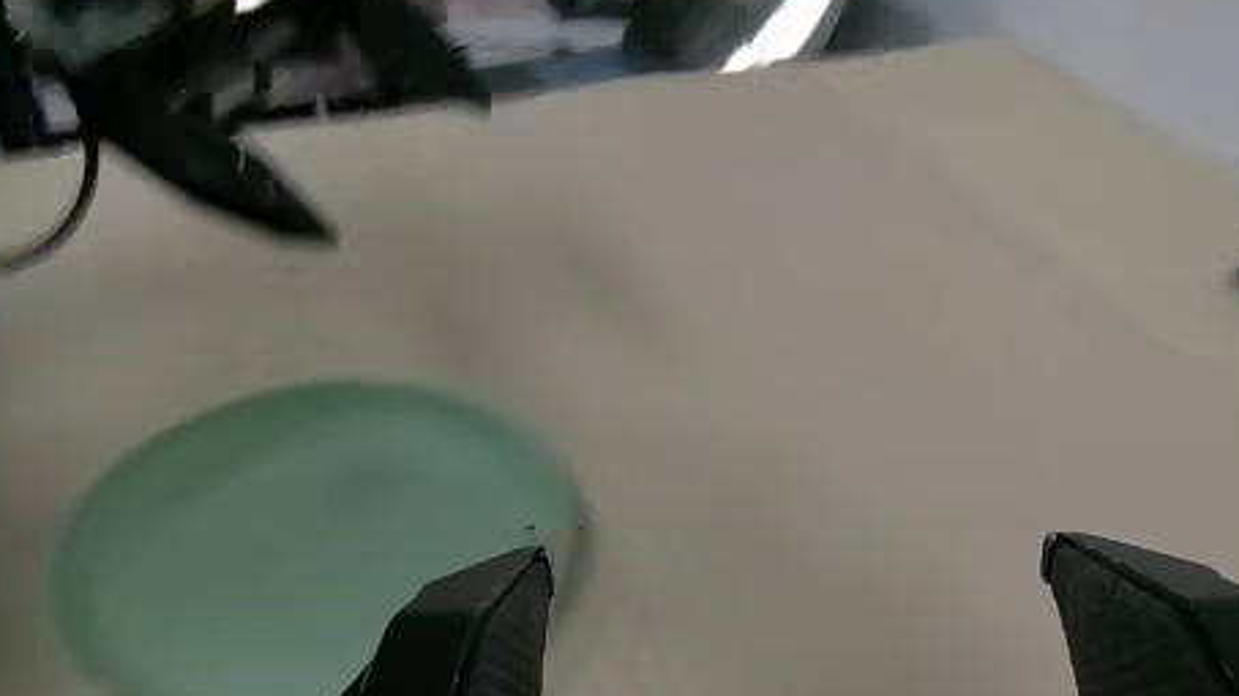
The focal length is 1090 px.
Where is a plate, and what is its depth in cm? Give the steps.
Position in the image: (233, 569)
Opposite edges: (93, 678), (489, 413)
Size in the image = sqrt((489 - 93)**2 + (678 - 413)**2) = 476 px
True size ~ 17.6 cm
Distance from the camera = focal length * true size / size in the image = 1090 * 17.6 / 476 = 40.3 cm
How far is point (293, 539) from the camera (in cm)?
41.3
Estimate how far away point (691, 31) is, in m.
1.023
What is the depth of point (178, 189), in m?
0.329
